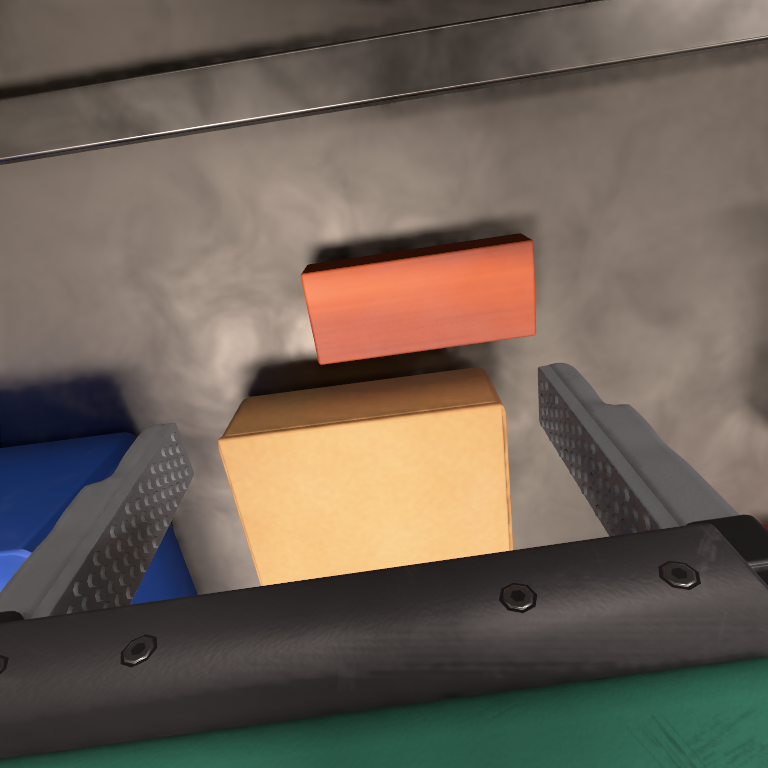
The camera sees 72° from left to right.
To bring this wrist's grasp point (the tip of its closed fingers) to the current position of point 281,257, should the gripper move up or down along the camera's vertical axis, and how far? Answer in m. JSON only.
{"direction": "up", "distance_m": 0.094}

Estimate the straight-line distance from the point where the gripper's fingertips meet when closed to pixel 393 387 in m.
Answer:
0.192

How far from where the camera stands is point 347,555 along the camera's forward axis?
0.357 metres

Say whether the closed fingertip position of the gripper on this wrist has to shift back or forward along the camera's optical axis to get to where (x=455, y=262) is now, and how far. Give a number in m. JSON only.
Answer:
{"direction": "forward", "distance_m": 0.149}

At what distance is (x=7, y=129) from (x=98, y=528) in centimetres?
28.0

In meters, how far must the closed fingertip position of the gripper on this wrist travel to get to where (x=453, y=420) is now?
0.160

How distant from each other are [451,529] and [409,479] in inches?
1.92

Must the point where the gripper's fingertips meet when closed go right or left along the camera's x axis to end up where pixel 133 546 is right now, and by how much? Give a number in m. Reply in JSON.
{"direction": "left", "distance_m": 0.053}

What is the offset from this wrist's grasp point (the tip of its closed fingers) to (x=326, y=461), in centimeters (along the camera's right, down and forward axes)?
(-2.8, 3.6, 16.3)

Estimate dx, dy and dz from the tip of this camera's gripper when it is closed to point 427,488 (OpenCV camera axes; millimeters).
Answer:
(35, 55, 171)

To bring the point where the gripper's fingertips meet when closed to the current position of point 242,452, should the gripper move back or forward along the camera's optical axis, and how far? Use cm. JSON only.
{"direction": "forward", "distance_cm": 16.0}

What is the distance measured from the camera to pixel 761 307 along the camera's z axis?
0.356 m

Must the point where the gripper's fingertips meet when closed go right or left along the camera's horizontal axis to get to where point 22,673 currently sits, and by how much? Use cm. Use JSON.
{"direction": "left", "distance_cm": 4.0}

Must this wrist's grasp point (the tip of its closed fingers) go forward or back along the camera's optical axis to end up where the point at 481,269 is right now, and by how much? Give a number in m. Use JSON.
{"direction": "forward", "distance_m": 0.150}

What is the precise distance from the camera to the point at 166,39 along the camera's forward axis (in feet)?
0.959

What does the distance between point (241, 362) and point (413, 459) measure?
5.54 inches

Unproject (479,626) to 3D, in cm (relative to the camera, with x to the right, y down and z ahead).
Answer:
(1.2, 3.0, 6.5)

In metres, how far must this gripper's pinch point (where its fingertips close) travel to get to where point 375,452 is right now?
0.163

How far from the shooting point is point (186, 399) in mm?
382

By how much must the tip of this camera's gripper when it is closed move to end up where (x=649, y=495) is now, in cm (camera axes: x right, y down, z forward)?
(5.8, 0.9, -6.4)
